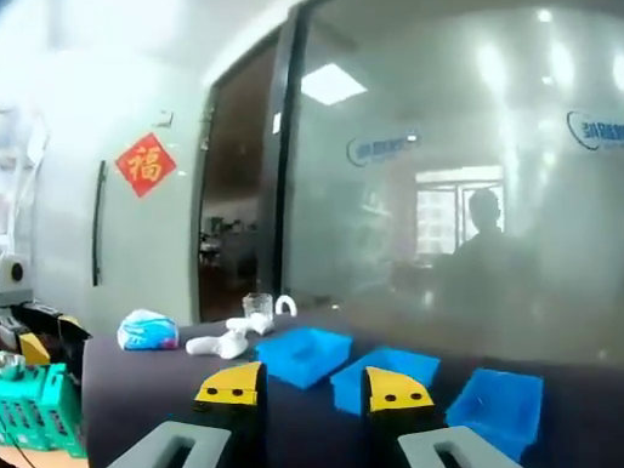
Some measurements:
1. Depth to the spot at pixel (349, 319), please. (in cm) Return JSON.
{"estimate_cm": 75}
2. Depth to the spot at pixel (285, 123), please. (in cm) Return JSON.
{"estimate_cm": 98}
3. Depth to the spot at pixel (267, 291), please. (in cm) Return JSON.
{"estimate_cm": 97}
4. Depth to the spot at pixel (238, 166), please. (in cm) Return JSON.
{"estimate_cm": 136}
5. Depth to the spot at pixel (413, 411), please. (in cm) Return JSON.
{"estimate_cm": 6}
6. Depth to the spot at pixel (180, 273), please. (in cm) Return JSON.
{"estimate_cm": 159}
